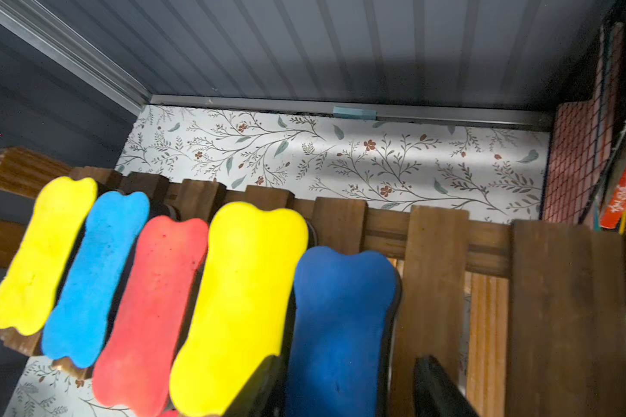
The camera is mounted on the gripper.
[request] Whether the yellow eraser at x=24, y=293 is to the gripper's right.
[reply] no
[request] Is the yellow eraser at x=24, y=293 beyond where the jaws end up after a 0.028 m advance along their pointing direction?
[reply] yes
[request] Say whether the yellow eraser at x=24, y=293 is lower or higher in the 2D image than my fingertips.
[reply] higher
